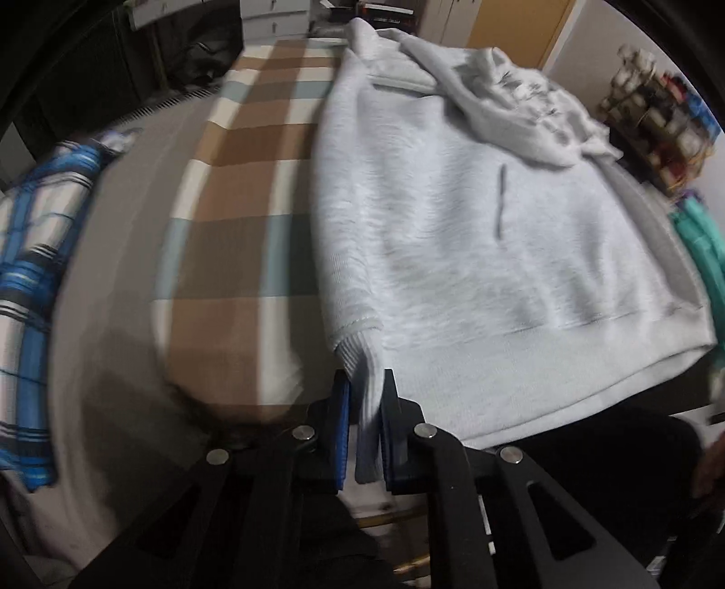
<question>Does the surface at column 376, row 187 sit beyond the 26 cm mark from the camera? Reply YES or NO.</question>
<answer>NO</answer>
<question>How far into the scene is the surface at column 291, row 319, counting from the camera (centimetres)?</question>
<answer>~14.4 cm</answer>
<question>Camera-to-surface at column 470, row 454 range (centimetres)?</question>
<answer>~6.9 cm</answer>
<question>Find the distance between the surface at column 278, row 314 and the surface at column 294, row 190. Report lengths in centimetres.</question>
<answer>~8.6 cm</answer>
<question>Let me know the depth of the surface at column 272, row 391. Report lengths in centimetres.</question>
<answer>~13.2 cm</answer>
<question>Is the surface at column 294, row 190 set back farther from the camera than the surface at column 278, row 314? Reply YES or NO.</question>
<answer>YES</answer>
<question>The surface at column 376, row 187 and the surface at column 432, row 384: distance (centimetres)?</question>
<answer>~12.6 cm</answer>
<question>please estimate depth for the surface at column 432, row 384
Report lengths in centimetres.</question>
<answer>~12.8 cm</answer>
